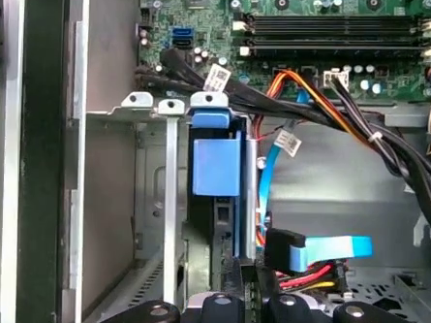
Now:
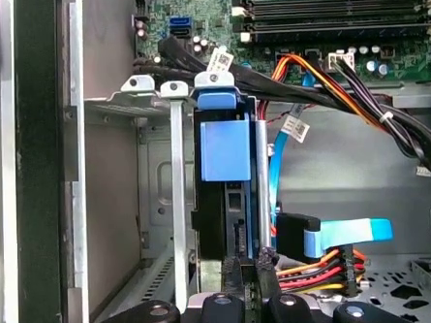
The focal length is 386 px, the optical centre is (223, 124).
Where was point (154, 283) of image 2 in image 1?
[145, 285]
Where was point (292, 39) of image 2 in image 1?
[290, 55]
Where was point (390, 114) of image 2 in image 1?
[379, 134]
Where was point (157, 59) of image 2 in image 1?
[158, 68]
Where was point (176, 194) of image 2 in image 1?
[168, 204]
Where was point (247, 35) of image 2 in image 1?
[246, 49]
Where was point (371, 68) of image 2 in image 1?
[365, 86]
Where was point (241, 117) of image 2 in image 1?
[233, 135]
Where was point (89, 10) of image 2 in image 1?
[95, 22]
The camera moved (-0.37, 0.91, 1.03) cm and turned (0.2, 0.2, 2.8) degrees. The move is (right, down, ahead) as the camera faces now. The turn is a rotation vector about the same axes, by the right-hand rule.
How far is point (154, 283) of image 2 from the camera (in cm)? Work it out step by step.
In image 1: (145, 285)
Lens distortion: small
With the camera's turn undone = (145, 285) rotated by (-0.2, -0.2, -2.8) degrees = (151, 290)
Shift in y = 290 - 283 = 7 px, too small to triangulate
Estimated depth ≈ 24.6 cm
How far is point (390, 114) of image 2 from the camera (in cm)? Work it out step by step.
In image 1: (379, 134)
Lens distortion: small
With the camera's turn undone = (379, 134) rotated by (-0.2, -0.2, -2.8) degrees = (378, 128)
Shift in y = 128 - 114 = 14 px
Pixels from centre = 128 - 124 = 4 px
Depth = (focal length * move down - pixels from centre * move ahead) / shift = (386 * 0.91 - 4 * 1.03) / 14 = (351.26 - 4.12) / 14 = 347.14 / 14 = 24.8 cm
